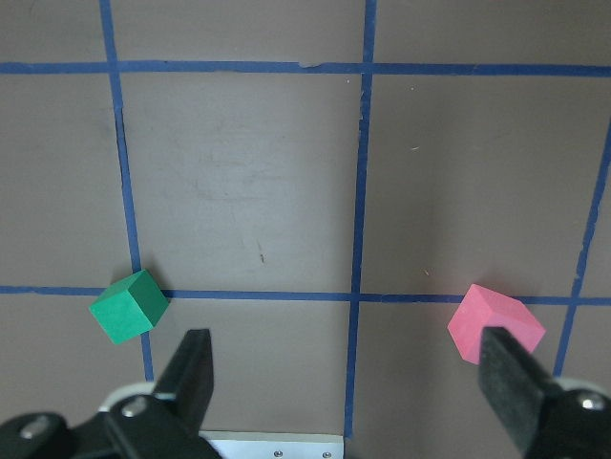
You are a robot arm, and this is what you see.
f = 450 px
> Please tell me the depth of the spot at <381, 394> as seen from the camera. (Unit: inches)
approximately 21.2 inches
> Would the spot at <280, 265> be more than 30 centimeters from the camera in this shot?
yes
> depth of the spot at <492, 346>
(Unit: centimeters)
approximately 13.4 centimeters
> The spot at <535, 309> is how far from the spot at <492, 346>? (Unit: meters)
approximately 0.412 meters
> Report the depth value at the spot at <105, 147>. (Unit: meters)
approximately 0.448 meters
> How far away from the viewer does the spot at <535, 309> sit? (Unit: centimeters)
approximately 49.5 centimeters
